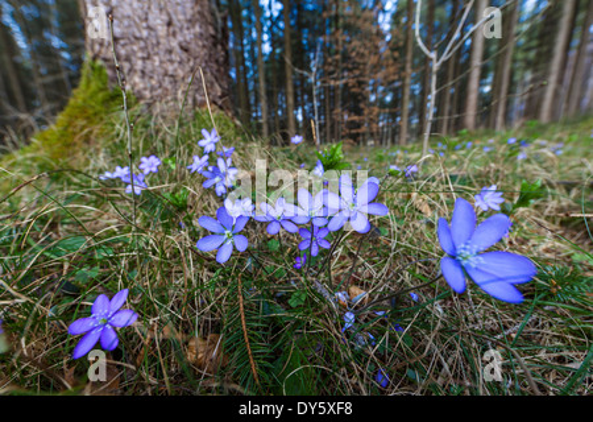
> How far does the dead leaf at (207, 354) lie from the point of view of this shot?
15.1 centimetres from the camera.
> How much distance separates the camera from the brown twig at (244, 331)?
Its depth is about 13.6 centimetres.
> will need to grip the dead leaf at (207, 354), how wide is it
Best guess: 1.9 centimetres.
